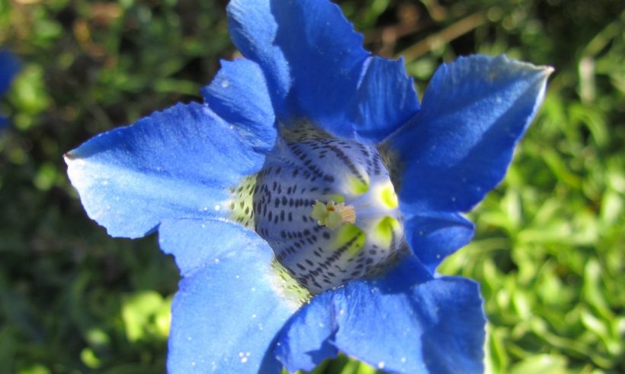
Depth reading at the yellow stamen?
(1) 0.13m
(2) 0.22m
(1) 0.13m
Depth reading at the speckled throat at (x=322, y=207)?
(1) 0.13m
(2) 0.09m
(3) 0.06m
(1) 0.13m
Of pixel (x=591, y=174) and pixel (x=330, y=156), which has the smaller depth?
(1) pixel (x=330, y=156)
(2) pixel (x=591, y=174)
(1) pixel (x=330, y=156)
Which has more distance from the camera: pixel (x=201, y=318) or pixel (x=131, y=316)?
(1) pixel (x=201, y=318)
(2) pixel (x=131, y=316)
(2) pixel (x=131, y=316)
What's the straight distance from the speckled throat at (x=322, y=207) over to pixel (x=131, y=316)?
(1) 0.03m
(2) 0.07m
(1) 0.03m
